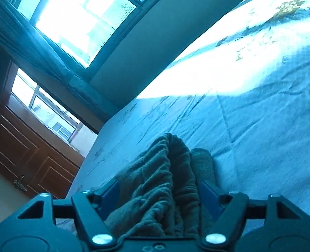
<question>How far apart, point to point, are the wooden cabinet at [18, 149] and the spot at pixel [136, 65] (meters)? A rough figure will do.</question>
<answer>Somewhere around 1.77 meters.</answer>
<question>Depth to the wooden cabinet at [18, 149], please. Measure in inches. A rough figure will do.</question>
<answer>76 inches, roughly.</answer>
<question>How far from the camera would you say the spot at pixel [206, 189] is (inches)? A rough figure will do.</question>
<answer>The camera is 4 inches from the spot at pixel [206, 189].</answer>
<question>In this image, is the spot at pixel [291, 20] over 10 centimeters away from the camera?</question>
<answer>Yes</answer>
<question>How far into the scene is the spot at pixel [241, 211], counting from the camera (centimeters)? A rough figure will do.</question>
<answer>About 7 centimeters from the camera.</answer>
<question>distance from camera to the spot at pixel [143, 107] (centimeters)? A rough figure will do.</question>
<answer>I'd say 77 centimeters.</answer>
